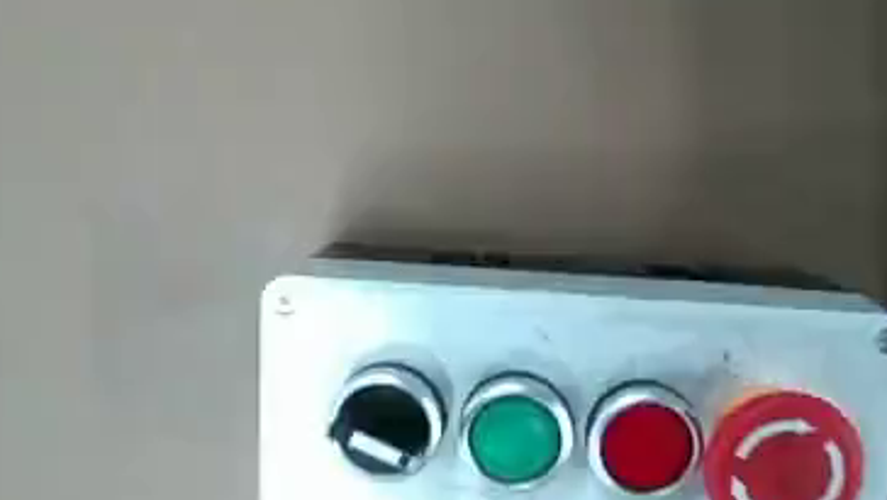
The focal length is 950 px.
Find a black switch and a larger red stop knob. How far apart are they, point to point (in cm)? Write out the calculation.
Black switch: pixel (383, 423), depth ≈ 23.8 cm
Larger red stop knob: pixel (783, 469), depth ≈ 22.8 cm
Difference in the image plane ≈ 9.8 cm
Depth difference = 23.8 - 22.8 = 1.0 cm
Straight-line distance = sqrt(difference in the image plane^2 + depth difference^2) = sqrt(9.8^2 + 1.0^2) = 9.9 cm
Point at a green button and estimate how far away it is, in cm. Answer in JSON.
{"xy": [515, 437], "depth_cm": 23.9}
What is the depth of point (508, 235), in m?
0.306
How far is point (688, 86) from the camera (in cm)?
29.7
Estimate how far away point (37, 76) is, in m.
0.299
